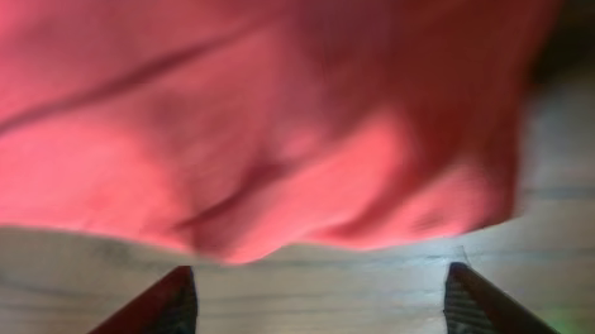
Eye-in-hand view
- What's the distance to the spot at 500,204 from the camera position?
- Roughly 4.1 inches.
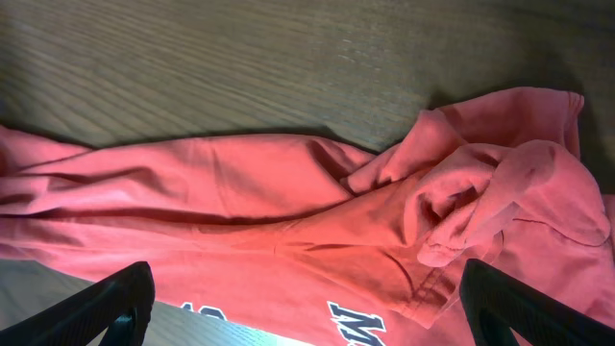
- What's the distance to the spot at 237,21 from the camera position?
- Roughly 10.4 inches.
